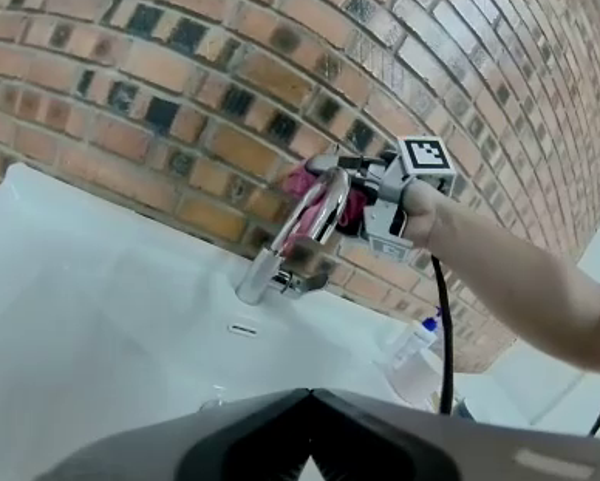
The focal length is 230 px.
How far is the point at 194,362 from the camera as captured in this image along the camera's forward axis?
29.1 centimetres

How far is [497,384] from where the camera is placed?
771mm

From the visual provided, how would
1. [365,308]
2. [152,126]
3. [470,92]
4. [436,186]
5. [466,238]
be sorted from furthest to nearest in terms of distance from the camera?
1. [365,308]
2. [470,92]
3. [152,126]
4. [436,186]
5. [466,238]

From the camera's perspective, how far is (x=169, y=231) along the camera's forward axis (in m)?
0.38

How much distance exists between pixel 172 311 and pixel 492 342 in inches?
44.39

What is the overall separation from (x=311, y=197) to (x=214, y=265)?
0.21m

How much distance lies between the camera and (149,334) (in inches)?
11.07

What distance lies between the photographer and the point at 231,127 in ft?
1.12

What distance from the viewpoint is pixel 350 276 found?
0.49m

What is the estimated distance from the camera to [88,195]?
32.2 centimetres

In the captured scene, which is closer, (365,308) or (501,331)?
(365,308)

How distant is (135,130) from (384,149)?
1.343 feet

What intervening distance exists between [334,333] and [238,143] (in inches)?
15.42

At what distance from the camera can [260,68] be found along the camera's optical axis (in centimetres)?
31.2

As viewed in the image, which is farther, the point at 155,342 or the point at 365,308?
the point at 365,308

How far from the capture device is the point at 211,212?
15.31 inches

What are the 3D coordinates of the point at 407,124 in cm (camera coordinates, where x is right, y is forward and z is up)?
(18.8, 37.7, 20.9)

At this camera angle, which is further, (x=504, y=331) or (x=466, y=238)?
(x=504, y=331)

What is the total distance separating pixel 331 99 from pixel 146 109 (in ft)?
0.94

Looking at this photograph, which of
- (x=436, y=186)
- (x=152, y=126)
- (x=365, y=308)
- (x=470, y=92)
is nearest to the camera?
(x=436, y=186)

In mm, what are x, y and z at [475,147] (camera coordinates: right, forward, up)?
(362, 409, 203)

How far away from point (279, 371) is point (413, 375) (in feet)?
0.86

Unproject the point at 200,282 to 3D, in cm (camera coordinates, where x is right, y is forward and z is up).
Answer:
(-16.9, 37.0, -6.8)
